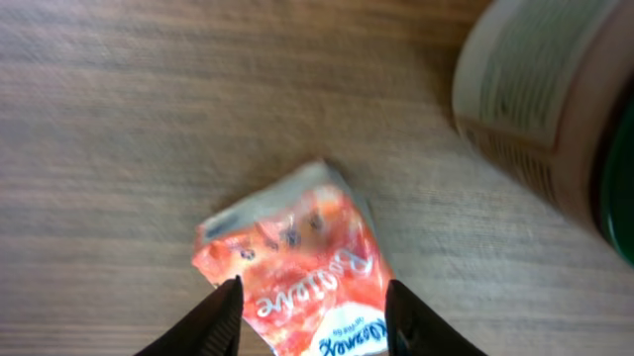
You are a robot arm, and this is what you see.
Should the green lid located at <617, 182> go down or up in the frame in order to reach the packet located at <289, 240>?
(A) down
(B) up
(A)
Is the claw left of the green lid located at <617, 182>?
(A) Yes
(B) No
(A)
In the picture, would the green lid located at <617, 182> be moved right or left to get to the packet located at <289, 240>?
(A) right
(B) left
(B)
Camera-relative depth: does the packet located at <289, 240> move closer or farther to get to the green lid located at <617, 182>?
(A) closer
(B) farther
(A)
